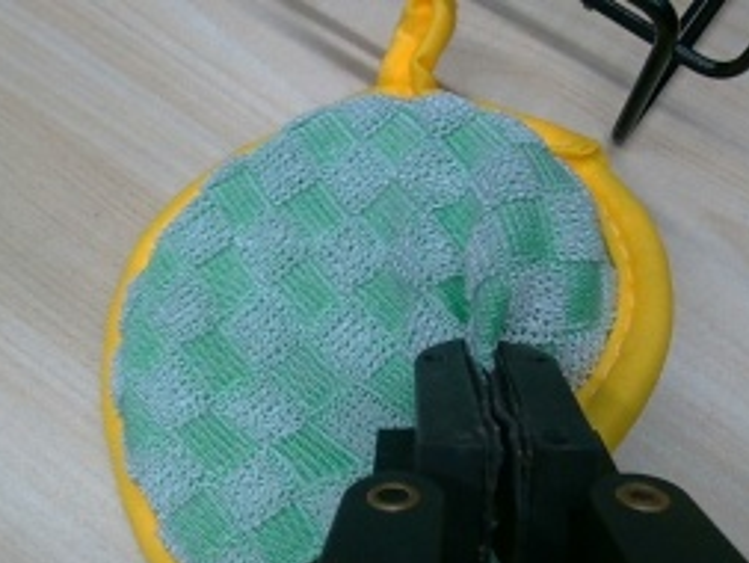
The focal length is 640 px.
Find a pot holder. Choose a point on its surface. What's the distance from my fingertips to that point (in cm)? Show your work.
Where the fingertips would meet: pixel (472, 404), depth ~ 11.2 cm
Pot holder: pixel (424, 220), depth ~ 12.2 cm
Ahead = object depth - fingertip depth = 12.2 - 11.2 = 1.0 cm
Right of the fingertips ~ -0.8 cm
Down from the fingertips ~ -3.4 cm
Distance = sqrt(ahead**2 + right**2 + down**2) = sqrt(1.0**2 + (-0.8)**2 + (-3.4)**2) = 3.6 cm
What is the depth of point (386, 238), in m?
0.12
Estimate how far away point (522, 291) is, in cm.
11.6
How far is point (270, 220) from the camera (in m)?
0.13
